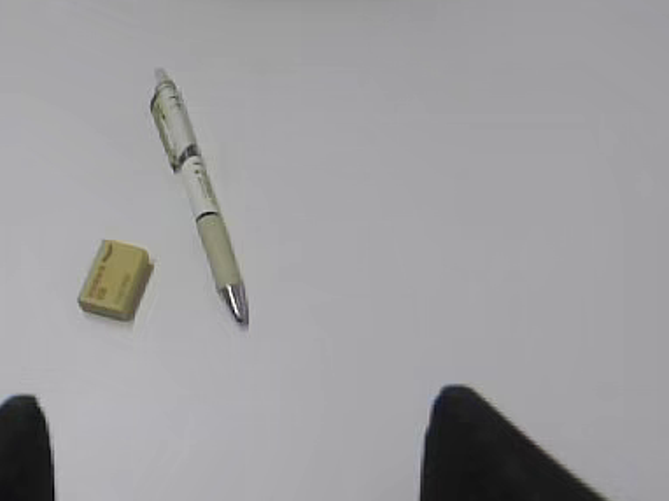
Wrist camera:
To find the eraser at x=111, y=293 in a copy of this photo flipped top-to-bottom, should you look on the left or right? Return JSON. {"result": "left"}
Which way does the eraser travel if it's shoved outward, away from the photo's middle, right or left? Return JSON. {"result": "left"}
